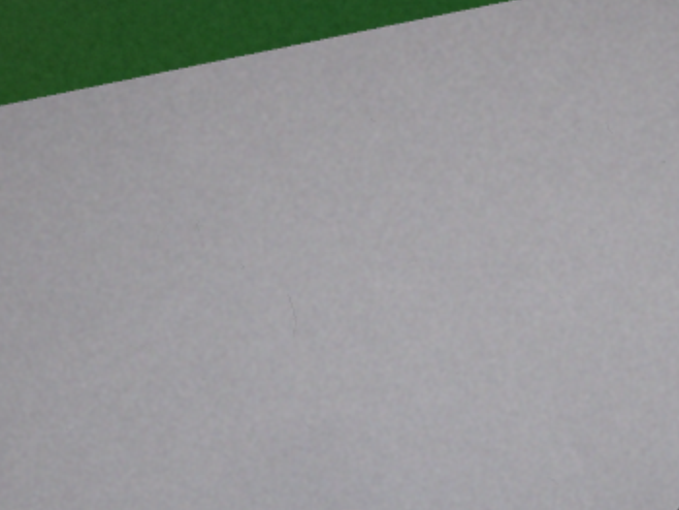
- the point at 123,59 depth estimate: 204.1 cm.
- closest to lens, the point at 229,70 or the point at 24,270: The point at 24,270.
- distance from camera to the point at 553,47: 77.6 cm.
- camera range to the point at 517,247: 62.3 cm.
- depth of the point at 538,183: 66.6 cm.
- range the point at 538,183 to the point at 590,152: 5.8 cm.
